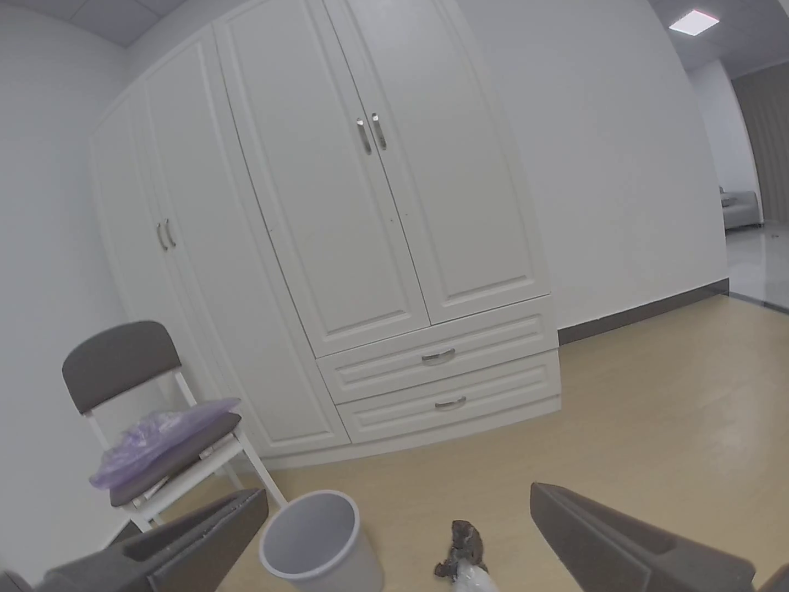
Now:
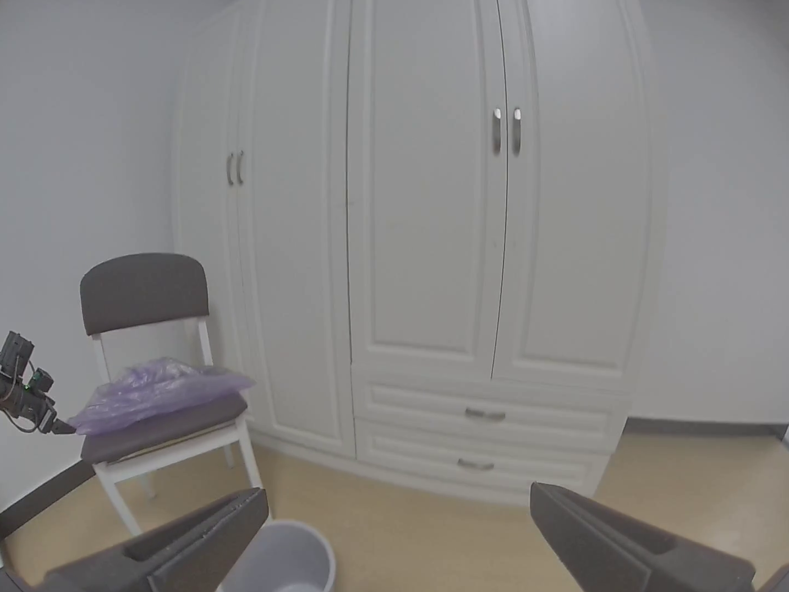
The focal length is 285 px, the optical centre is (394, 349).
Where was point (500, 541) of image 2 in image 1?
[498, 458]
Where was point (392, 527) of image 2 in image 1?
[403, 484]
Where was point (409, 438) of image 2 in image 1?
[387, 404]
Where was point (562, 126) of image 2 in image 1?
[412, 112]
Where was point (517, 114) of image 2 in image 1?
[375, 117]
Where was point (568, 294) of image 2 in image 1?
[462, 235]
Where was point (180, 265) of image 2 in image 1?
[142, 329]
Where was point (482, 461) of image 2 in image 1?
[454, 398]
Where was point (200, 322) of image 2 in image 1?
[176, 373]
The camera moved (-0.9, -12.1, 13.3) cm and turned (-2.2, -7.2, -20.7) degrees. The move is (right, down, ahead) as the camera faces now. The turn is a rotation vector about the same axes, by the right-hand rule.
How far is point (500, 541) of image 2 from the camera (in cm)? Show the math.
In image 1: (498, 458)
Lens distortion: too large to triangulate
Depth by eye ≈ 70.6 cm
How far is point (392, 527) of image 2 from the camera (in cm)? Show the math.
In image 1: (403, 484)
Lens distortion: too large to triangulate
Depth by eye ≈ 77.4 cm
